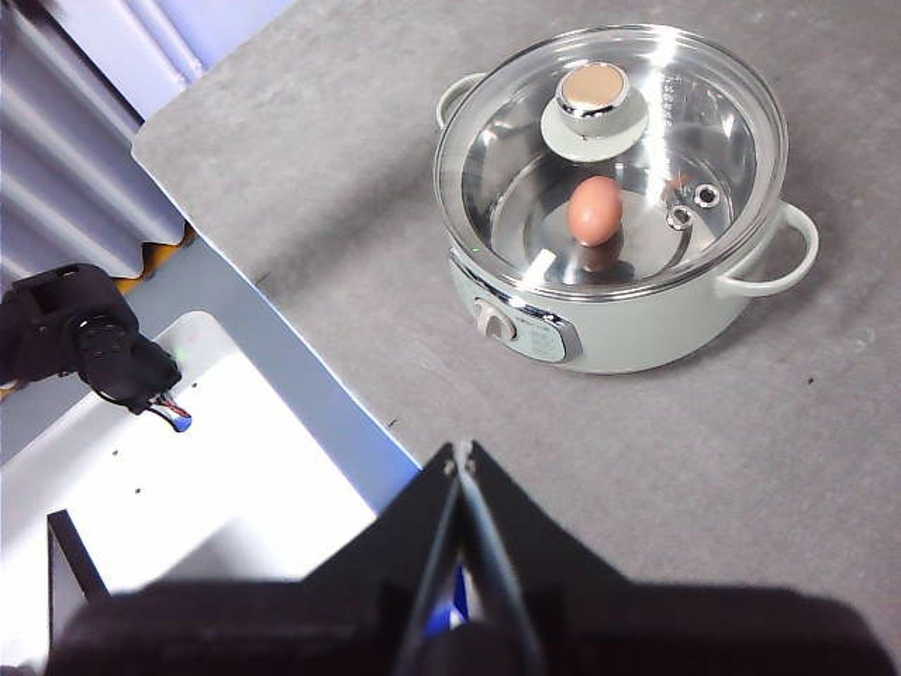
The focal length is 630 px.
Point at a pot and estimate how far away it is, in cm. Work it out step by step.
Position in the image: (628, 289)
Opposite edges: (449, 247), (787, 148)
Apparent span = sqrt((787 - 449)^2 + (247 - 148)^2) = 352 px
Physical span ≈ 22.8 cm
Distance from the camera = focal length * physical span / apparent span = 630 * 22.8 / 352 = 40.8 cm
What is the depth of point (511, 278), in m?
0.42
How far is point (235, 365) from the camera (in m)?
0.60
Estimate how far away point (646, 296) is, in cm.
39.1
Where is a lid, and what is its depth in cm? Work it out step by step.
Position in the image: (604, 133)
Opposite edges: (436, 191), (786, 133)
Apparent span = sqrt((786 - 436)^2 + (191 - 133)^2) = 355 px
Physical span ≈ 23.6 cm
Distance from the camera = focal length * physical span / apparent span = 630 * 23.6 / 355 = 41.9 cm
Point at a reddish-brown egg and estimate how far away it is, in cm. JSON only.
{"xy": [596, 210], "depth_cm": 47.7}
